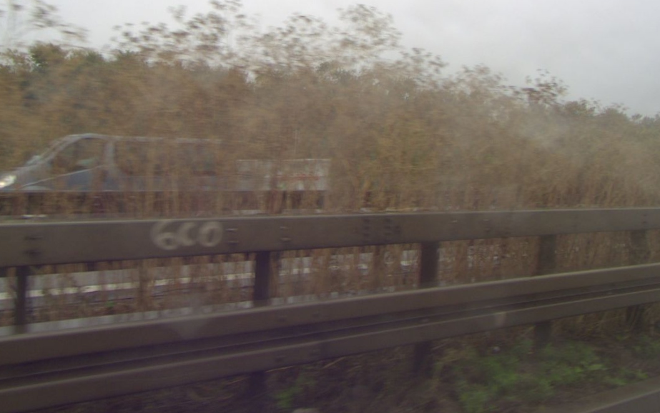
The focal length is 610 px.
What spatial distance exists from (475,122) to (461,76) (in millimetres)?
917

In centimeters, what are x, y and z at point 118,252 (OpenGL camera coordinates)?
(-98, -21, -277)

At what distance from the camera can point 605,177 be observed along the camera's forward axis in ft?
19.9

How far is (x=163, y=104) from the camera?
11.8 feet

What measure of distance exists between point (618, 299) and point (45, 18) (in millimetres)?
4785

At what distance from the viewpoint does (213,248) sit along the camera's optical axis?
3097mm

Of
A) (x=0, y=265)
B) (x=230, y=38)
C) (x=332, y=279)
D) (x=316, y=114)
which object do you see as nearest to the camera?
(x=0, y=265)

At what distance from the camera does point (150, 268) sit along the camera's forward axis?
12.1 ft

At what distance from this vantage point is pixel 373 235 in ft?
12.8

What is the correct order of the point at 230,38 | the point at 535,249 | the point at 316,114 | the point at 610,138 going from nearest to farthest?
the point at 230,38, the point at 316,114, the point at 535,249, the point at 610,138

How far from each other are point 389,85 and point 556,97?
1660mm

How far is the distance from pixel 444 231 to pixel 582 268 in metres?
1.88

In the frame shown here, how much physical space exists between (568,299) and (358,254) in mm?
1491

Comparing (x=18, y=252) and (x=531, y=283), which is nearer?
(x=18, y=252)

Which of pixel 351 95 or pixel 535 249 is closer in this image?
pixel 351 95

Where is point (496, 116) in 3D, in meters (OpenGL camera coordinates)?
(1.22, 0.65, -4.76)

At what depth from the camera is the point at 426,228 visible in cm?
407

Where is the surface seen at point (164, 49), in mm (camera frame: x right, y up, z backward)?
(-1152, 1055, -4137)

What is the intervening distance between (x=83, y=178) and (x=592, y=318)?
4.63 m

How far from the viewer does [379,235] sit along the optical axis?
3893 millimetres

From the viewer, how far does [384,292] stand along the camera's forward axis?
3.95 m

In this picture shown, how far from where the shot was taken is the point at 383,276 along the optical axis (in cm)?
489

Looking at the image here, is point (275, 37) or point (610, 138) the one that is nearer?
point (275, 37)
